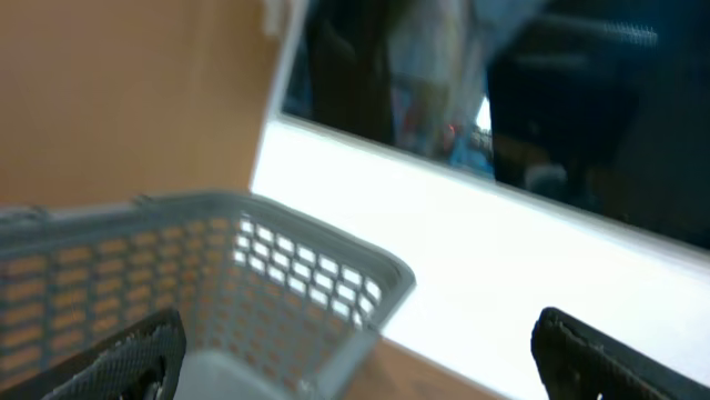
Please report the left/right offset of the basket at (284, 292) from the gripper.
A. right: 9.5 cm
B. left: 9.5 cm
B.
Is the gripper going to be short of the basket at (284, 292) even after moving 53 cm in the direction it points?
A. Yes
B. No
B.
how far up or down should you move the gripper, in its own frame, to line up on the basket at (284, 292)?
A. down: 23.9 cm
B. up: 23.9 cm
A.
